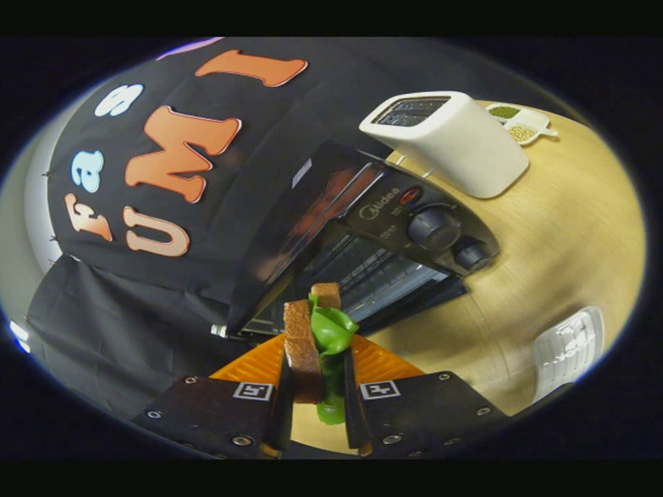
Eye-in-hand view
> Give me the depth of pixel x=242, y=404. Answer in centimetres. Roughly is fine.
around 5cm
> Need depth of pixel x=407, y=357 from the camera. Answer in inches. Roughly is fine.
around 10in
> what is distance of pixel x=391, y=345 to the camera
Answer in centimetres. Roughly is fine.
around 28cm
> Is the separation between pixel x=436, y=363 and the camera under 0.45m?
yes
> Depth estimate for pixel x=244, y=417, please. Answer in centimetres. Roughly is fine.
around 5cm
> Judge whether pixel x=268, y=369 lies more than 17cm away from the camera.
no
